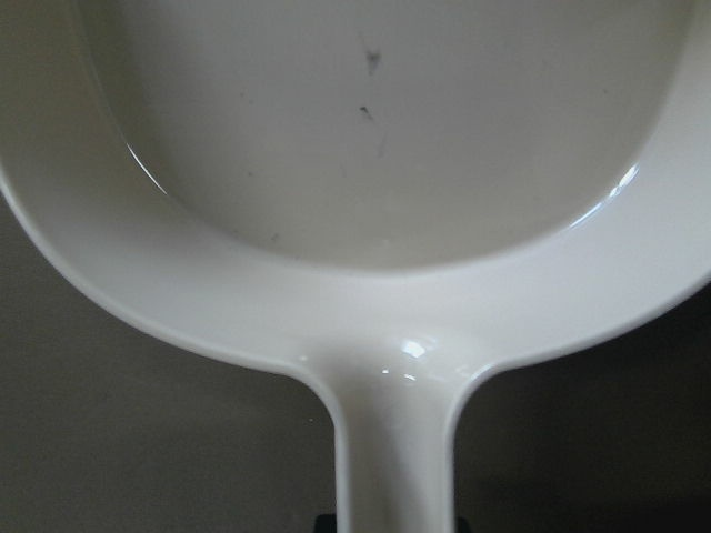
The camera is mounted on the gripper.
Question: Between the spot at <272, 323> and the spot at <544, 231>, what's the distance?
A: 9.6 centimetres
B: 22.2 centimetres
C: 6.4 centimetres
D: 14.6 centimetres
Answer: A: 9.6 centimetres

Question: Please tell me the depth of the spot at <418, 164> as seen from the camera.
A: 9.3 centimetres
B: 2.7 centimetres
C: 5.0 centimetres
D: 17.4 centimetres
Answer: D: 17.4 centimetres

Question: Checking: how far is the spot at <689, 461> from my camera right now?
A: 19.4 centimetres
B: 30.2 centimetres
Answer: A: 19.4 centimetres

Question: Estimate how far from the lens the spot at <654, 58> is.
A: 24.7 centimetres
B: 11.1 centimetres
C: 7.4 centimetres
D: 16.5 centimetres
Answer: D: 16.5 centimetres

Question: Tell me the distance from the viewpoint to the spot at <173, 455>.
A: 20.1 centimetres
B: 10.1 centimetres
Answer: A: 20.1 centimetres

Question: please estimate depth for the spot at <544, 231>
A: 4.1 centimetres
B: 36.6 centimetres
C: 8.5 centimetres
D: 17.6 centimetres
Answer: D: 17.6 centimetres

